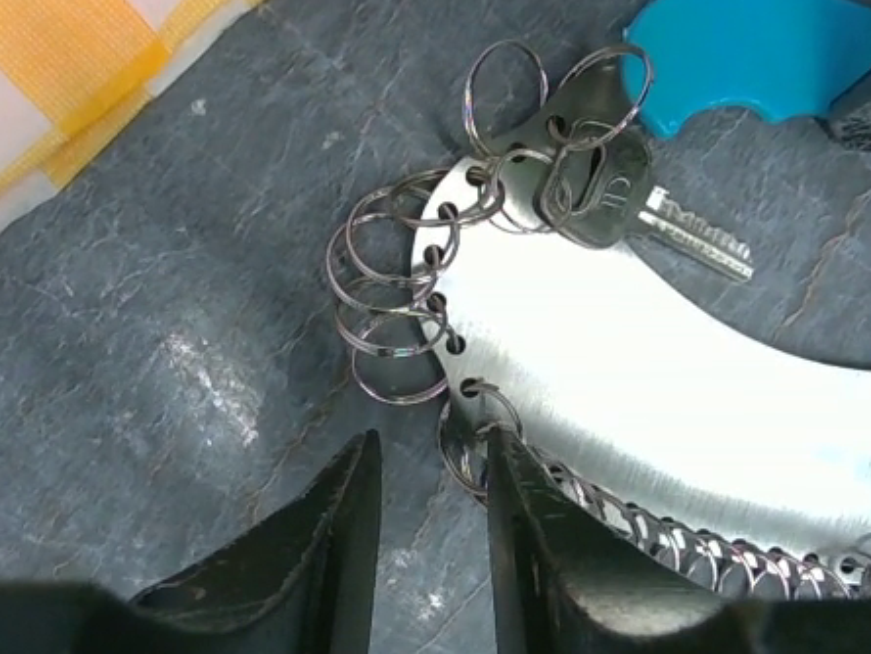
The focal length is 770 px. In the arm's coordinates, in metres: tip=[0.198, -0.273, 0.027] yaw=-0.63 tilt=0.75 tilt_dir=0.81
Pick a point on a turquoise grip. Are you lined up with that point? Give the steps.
Turquoise grip: at (772, 47)
Spot straight below the gripper: (424, 430)
Offset right in the picture ≈ 0.072 m
Offset up in the picture ≈ 0.080 m
Picture right, in the arm's axes = (cos(yaw), sin(yaw)) = (cos(-0.63), sin(-0.63)) = (0.808, -0.589)
Picture up, in the arm's axes = (-sin(yaw), cos(yaw)) = (0.589, 0.808)
Move = offset right · picture right + offset up · picture up = 0.072 · (0.808, -0.589) + 0.080 · (0.589, 0.808) = (0.105, 0.022) m
Goal = tip + move = (0.198, -0.273) + (0.105, 0.022) = (0.303, -0.251) m
Length of the move = √(0.105² + 0.022²) = 0.107 m
Lined up (within 0.02 m)? 0.107 ≥ 0.02, so no
